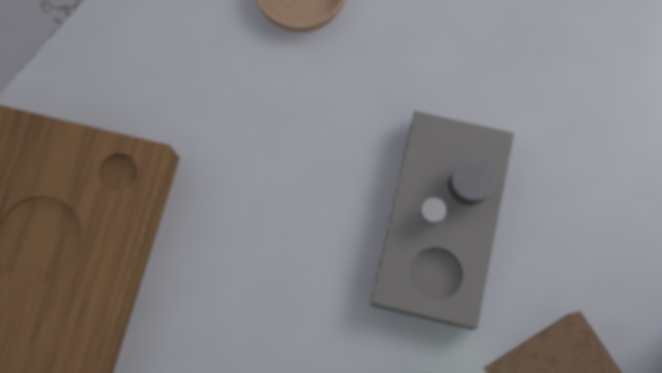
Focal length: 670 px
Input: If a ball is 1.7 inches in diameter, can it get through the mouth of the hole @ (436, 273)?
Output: no
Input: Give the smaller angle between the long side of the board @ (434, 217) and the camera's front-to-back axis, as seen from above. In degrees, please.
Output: around 15°
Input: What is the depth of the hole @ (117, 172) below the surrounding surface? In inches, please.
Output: around 0.2 inches
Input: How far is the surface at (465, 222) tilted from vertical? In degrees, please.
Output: around 90°
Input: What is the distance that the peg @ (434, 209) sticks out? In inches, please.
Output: around 0.5 inches
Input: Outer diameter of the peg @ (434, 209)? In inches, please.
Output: around 0.5 inches
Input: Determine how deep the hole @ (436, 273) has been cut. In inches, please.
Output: around 0.2 inches
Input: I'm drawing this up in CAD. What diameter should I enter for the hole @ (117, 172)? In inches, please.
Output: around 0.8 inches
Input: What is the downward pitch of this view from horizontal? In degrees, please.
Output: around 75°
